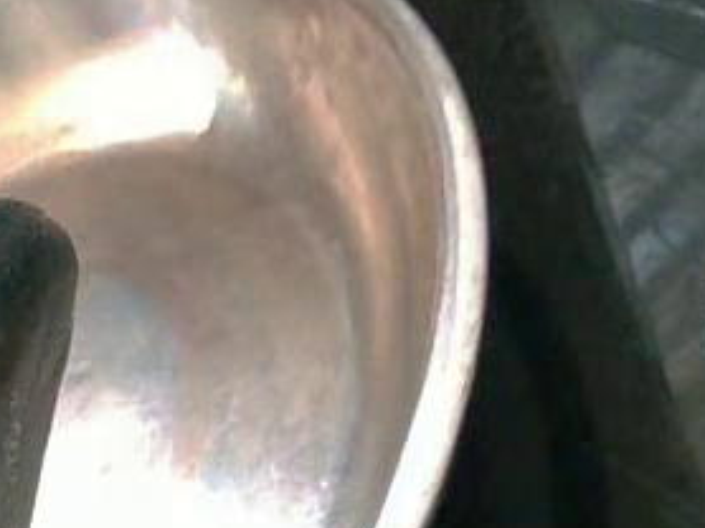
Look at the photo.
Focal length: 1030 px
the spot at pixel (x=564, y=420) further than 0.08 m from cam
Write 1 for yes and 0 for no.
1

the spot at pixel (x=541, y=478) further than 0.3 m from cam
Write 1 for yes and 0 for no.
0

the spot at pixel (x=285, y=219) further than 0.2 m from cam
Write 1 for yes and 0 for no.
0

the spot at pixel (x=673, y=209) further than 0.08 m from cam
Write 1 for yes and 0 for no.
1

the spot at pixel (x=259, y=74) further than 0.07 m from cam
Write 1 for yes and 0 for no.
1

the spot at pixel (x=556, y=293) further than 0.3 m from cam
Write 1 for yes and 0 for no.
0

